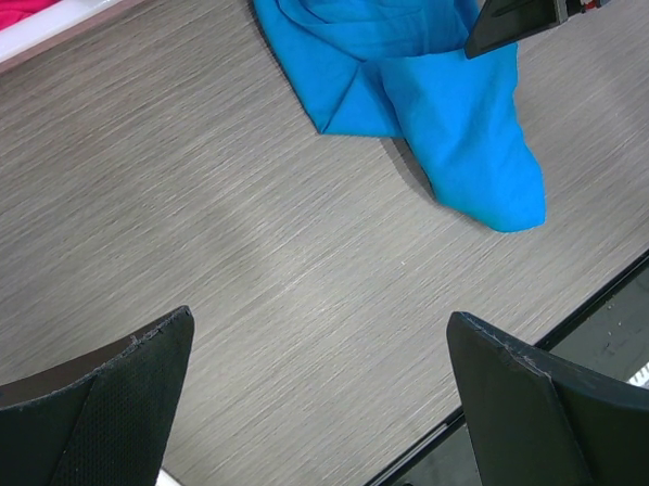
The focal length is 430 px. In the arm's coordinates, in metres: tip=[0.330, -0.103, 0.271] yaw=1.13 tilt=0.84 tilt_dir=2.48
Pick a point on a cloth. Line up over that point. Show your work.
Cloth: pixel (373, 67)
Where the gripper would land: (260, 265)
Offset right in the picture ≈ 0.103 m
Offset up in the picture ≈ 0.181 m
Picture right, in the arm's axes = (cos(yaw), sin(yaw)) = (cos(1.13), sin(1.13)) = (0.427, 0.904)
Picture up, in the arm's axes = (-sin(yaw), cos(yaw)) = (-0.904, 0.427)
Move = offset right · picture right + offset up · picture up = 0.103 · (0.427, 0.904) + 0.181 · (-0.904, 0.427) = (-0.120, 0.170) m
Goal = tip + move = (0.330, -0.103) + (-0.120, 0.170) = (0.210, 0.067) m
Length of the move = √((-0.120)² + 0.170²) = 0.208 m
Already lined up (within 0.02 m)? 0.208 ≥ 0.02, so no
